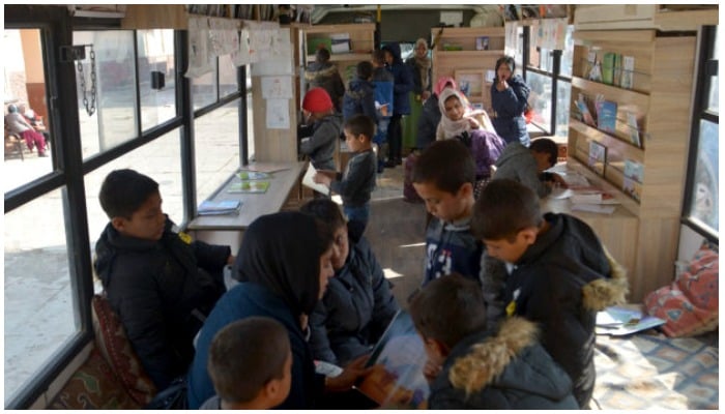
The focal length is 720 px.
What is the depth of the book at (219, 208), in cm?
441.8
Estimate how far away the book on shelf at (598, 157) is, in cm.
541.8
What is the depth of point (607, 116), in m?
5.172
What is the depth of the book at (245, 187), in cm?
507.8
